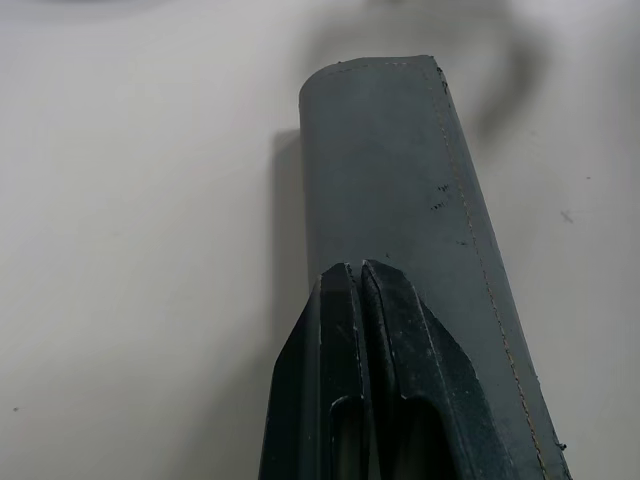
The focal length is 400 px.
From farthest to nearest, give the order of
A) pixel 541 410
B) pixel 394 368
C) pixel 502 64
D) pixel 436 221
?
pixel 502 64 > pixel 436 221 > pixel 541 410 > pixel 394 368

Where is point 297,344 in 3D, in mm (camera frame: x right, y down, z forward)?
(-4, 17, 66)

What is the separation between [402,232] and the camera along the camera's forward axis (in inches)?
4.19

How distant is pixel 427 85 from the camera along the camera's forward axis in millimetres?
138

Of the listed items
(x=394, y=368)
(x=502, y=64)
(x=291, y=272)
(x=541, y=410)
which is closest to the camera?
(x=394, y=368)

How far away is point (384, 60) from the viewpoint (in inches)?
5.73

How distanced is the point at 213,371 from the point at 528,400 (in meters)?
0.088

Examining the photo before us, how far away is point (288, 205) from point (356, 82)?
52 mm

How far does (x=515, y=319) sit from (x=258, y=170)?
0.112 m

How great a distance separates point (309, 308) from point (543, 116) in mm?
149

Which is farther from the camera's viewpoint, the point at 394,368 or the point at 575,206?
the point at 575,206

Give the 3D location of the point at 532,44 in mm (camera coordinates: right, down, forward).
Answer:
(100, -94, 186)

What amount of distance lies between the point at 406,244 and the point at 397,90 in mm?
63

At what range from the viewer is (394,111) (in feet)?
0.431

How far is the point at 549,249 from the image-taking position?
0.445ft

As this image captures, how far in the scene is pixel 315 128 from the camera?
137 millimetres

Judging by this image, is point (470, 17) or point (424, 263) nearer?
point (424, 263)

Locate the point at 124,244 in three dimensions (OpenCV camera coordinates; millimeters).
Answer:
(-76, 1, 150)

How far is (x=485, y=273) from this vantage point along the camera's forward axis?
0.322 feet

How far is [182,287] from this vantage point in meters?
0.140

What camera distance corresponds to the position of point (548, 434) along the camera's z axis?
7.8 centimetres

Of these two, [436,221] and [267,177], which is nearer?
[436,221]

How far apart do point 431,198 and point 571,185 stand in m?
0.075
